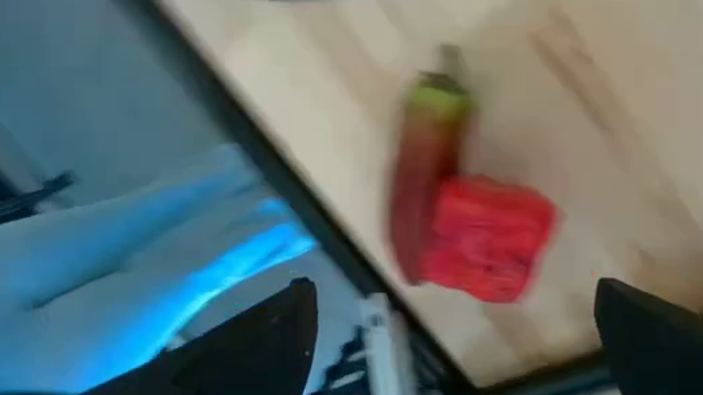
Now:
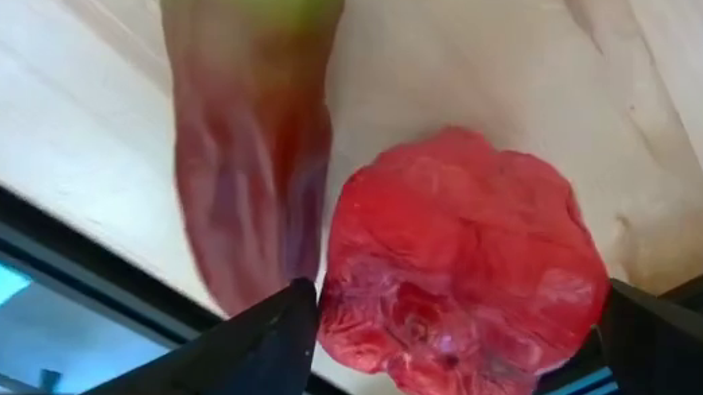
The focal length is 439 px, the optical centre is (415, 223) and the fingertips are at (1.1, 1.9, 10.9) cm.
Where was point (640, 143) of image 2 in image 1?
[646, 198]
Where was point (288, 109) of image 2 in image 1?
[440, 154]
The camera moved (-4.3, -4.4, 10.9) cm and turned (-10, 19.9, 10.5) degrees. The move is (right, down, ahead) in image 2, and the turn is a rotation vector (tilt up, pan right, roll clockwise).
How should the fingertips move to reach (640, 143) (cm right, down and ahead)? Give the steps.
Match in image 1: (646, 198)
Lens distortion: small
With the camera's turn undone = (646, 198) rotated by (10, -19.9, -10.5) degrees = (466, 101)
Shift in x = 466 - 640 = -174 px
Pixels from centre = 466 - 415 = 51 px
Depth = (focal length * move right - pixels from centre * move ahead) / shift = (439 * (-4.3) - 51 * 10.9) / (-174) = (-1887.7 - 555.9) / (-174) = -2443.6 / (-174) = 14.0 cm
Right of the camera = (x - centre x) * depth / focal length = (640 - 415) * 14.0 / 439 = 7.2 cm
Down from the camera = (y - centre y) * depth / focal length = (143 - 223) * 14.0 / 439 = -2.6 cm
From the fingertips = (right, down, depth) - fingertips = (7.2, -2.6, 14.0) - (1.1, 1.9, 10.9) = (6.1, -4.5, 3.1) cm
If I closed now, would that point be between the fingertips? no
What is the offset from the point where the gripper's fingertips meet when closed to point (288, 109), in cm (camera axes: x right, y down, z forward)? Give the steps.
Match in image 1: (440, 154)
Lens distortion: small
With the camera's turn undone = (440, 154) rotated by (10, -19.9, -10.5) degrees = (260, 78)
Shift in y = 78 - 109 = -31 px
Pixels from centre = 78 - 223 = -145 px
Depth = (focal length * move down - pixels from centre * move ahead) / shift = (439 * (-4.4) - (-145) * 10.9) / (-31) = (-1931.6 - (-1580.5)) / (-31) = -351.1 / (-31) = 11.3 cm
Right of the camera = (x - centre x) * depth / focal length = (288 - 415) * 11.3 / 439 = -3.3 cm
Down from the camera = (y - centre y) * depth / focal length = (109 - 223) * 11.3 / 439 = -2.9 cm
From the fingertips = (right, down, depth) - fingertips = (-3.3, -2.9, 11.3) - (1.1, 1.9, 10.9) = (-4.4, -4.8, 0.4) cm
If I closed now, would that point be between the fingertips? no
